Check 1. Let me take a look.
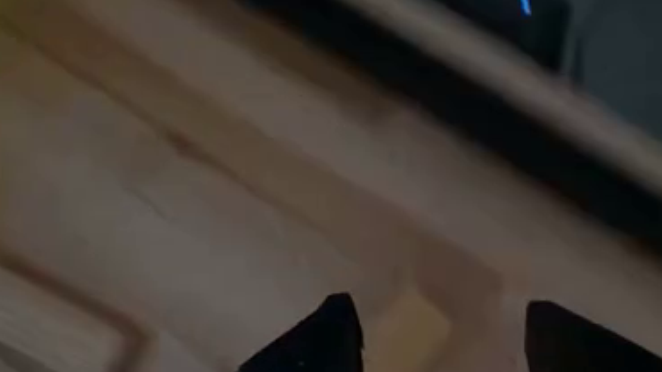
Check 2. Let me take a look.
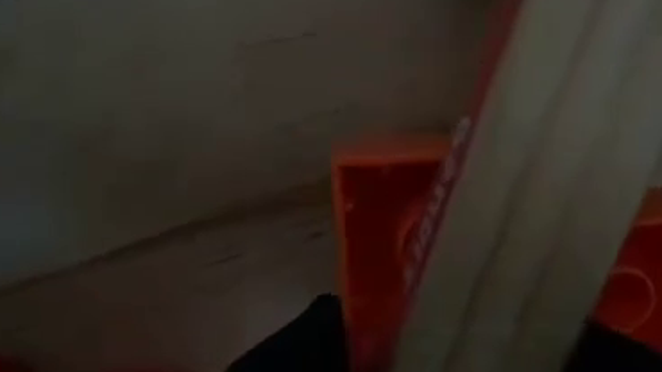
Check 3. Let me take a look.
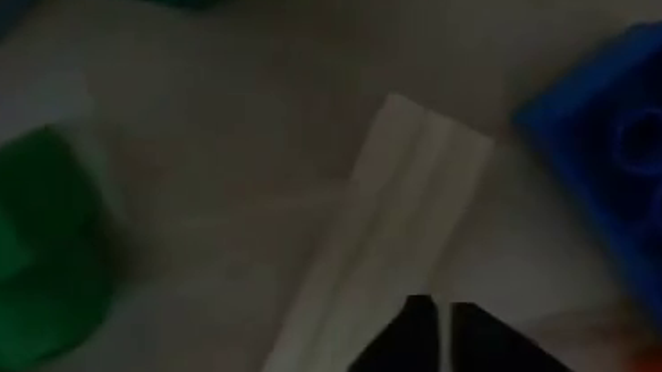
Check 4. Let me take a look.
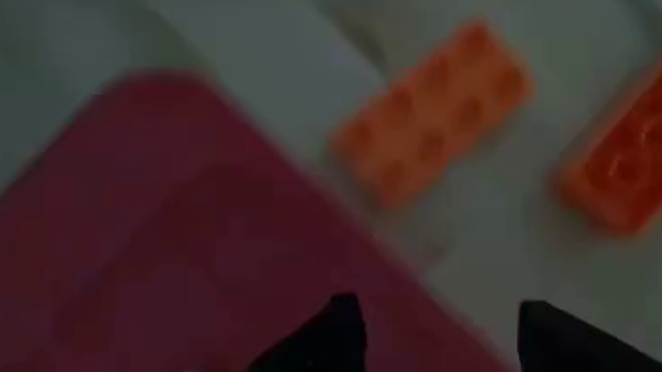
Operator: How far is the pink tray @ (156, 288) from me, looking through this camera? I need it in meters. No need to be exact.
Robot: 0.20
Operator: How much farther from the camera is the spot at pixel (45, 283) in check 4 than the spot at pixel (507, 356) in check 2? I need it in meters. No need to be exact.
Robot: 0.13
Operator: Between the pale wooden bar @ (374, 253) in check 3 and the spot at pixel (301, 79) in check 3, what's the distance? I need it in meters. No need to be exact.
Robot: 0.04
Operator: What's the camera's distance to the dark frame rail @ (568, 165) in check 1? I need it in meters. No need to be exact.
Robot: 0.23
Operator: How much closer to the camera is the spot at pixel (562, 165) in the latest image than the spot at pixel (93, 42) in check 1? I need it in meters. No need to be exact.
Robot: 0.08
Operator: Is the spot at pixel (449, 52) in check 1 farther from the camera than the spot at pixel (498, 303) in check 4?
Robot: Yes.
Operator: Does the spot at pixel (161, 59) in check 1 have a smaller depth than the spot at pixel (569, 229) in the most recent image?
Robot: No.
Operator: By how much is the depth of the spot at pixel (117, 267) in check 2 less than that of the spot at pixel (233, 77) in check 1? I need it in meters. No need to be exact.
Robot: 0.15
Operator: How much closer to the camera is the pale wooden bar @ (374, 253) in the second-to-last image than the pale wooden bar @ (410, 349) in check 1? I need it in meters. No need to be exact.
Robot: 0.09
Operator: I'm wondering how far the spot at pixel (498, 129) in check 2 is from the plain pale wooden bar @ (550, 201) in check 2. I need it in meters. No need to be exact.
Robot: 0.01
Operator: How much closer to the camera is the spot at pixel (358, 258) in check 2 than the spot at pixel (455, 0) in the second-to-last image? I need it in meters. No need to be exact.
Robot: 0.03
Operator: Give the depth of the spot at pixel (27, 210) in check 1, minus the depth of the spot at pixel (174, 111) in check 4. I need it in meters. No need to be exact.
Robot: 0.06
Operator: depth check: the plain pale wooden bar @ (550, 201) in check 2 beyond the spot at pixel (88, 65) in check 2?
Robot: No.
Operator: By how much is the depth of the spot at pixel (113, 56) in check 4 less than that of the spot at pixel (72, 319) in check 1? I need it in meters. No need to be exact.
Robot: 0.05
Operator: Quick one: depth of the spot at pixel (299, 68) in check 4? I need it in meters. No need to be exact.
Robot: 0.21
